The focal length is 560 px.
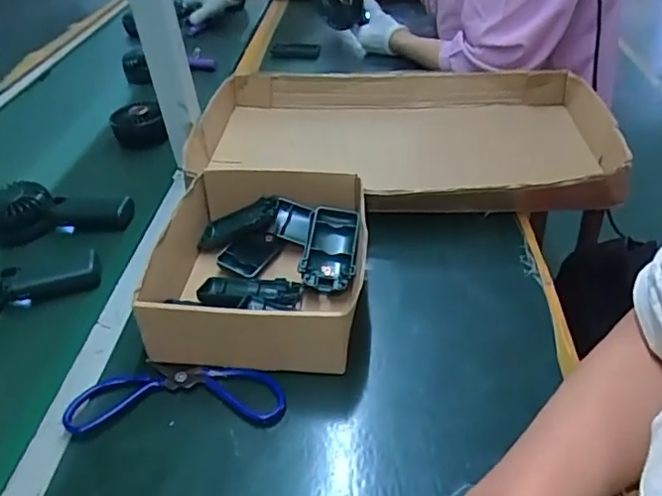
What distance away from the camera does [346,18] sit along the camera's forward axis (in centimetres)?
102.6

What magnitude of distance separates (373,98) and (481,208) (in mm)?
318

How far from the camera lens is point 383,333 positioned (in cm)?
49.9

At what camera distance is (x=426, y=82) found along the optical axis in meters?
0.83

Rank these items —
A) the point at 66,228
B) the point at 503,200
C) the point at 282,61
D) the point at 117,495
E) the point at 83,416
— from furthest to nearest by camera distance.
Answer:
the point at 282,61, the point at 66,228, the point at 503,200, the point at 83,416, the point at 117,495

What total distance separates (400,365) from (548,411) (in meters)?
0.13

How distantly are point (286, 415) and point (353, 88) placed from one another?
0.56m

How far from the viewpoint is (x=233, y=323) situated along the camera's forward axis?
0.43 meters

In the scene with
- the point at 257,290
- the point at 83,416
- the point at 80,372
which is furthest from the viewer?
the point at 257,290

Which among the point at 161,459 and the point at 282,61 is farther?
the point at 282,61

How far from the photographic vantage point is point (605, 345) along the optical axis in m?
0.41

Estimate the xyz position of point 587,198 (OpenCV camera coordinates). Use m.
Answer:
(0.280, -0.054, 0.607)

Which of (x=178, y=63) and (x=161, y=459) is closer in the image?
(x=161, y=459)

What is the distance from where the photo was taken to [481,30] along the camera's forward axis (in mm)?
838

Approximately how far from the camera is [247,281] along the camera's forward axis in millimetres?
541

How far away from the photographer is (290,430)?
435mm

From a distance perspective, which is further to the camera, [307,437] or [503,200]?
[503,200]

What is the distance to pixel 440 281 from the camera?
55.2cm

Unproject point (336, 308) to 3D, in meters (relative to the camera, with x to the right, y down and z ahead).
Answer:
(0.006, 0.057, 0.530)

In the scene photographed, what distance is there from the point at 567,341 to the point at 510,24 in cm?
52.7

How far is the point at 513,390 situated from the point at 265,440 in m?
0.20

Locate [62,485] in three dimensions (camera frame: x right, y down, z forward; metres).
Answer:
(-0.192, 0.169, 0.396)

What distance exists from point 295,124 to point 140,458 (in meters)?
0.55
